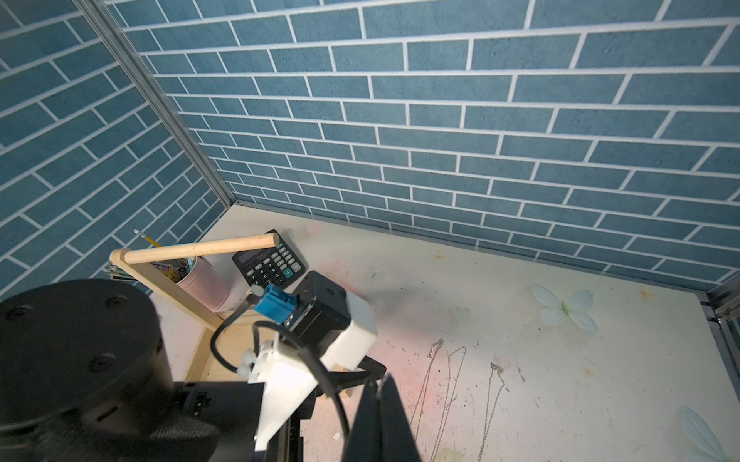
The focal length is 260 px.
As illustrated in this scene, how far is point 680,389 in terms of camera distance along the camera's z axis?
39.6cm

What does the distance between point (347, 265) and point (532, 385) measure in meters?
0.408

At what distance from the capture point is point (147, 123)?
62.9 centimetres

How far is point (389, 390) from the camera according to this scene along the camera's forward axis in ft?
0.279

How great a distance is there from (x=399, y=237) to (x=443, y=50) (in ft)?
1.229

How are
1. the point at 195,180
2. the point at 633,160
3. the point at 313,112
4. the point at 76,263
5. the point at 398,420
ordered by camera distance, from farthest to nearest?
the point at 195,180 → the point at 76,263 → the point at 313,112 → the point at 633,160 → the point at 398,420

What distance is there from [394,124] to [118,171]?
0.638 m

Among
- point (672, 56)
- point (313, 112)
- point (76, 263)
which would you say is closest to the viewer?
point (672, 56)

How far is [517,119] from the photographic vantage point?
39.9cm

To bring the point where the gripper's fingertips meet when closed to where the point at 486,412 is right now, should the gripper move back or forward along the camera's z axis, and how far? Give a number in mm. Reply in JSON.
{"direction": "forward", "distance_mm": 314}

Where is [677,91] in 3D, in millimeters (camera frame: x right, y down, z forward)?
(371, -169, 316)

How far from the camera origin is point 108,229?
597 mm

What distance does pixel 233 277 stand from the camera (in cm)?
64.0

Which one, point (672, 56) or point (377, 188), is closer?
point (672, 56)

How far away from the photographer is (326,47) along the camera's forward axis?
0.421 metres

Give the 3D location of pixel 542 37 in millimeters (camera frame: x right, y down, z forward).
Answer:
(210, -236, 323)

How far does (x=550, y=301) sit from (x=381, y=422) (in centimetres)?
55.5

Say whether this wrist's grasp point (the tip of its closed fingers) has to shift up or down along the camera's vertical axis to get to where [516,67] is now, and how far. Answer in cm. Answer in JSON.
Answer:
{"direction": "up", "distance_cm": 26.9}

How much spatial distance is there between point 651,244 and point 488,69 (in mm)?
419

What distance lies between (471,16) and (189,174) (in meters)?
0.774

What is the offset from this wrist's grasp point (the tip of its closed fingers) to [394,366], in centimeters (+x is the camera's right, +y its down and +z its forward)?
(3.7, 16.3, 37.2)

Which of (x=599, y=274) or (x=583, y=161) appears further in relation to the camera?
(x=599, y=274)

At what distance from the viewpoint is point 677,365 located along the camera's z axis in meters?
0.414

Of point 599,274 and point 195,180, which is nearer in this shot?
point 599,274

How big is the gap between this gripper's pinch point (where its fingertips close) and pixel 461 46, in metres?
0.417

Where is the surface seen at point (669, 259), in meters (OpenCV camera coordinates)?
(0.540, 0.033, 0.472)

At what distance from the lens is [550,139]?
40.2cm
